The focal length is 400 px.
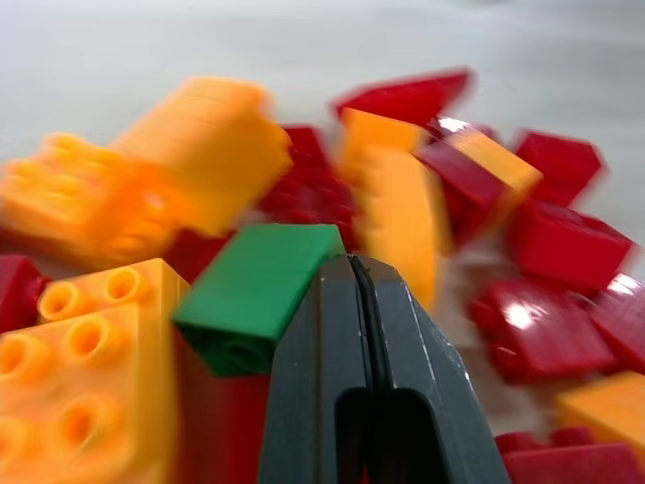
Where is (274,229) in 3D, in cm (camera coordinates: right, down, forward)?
(-1.3, -0.4, 10.8)

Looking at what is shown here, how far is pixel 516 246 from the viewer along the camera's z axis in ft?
0.478

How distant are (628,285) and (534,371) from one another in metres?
0.056

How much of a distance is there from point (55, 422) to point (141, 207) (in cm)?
6.7

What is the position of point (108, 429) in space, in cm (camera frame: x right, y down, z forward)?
(-3.9, 3.4, 7.2)

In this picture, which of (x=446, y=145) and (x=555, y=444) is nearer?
(x=555, y=444)

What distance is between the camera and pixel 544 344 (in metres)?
0.120

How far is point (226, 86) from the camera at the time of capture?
0.141 m

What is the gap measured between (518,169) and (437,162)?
0.032m

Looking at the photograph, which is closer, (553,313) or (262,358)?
(262,358)

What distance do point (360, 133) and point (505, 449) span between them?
121mm

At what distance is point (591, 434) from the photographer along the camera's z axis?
0.335ft

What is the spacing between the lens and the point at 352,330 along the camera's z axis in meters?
0.065

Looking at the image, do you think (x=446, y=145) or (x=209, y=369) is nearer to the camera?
(x=209, y=369)

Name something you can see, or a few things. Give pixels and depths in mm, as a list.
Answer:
- green block (257, 292): 89 mm

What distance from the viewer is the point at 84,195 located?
4.46 inches

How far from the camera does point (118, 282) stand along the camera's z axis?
0.095 meters

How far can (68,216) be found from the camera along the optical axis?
109mm
